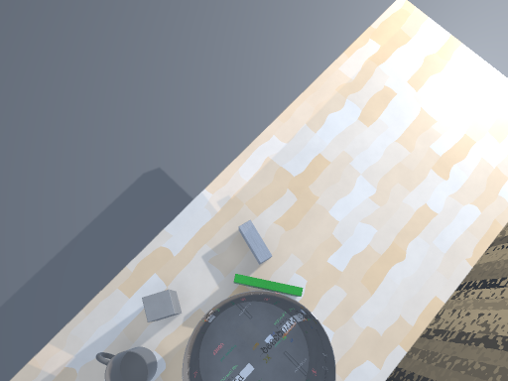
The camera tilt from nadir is 15 degrees.
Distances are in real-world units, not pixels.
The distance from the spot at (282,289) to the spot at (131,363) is 0.341 m.
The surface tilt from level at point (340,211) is 0 degrees.
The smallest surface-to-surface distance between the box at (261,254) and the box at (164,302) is 0.181 m.
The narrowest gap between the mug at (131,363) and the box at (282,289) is 0.215 m.
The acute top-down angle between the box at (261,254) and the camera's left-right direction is 59 degrees.
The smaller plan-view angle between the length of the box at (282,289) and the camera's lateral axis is 12 degrees.
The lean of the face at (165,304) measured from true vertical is 90 degrees.
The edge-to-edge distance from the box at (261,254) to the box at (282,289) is 0.033 m.
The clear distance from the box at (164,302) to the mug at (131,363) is 0.056 m.
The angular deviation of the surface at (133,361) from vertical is 90 degrees.
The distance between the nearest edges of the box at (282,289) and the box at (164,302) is 0.121 m.
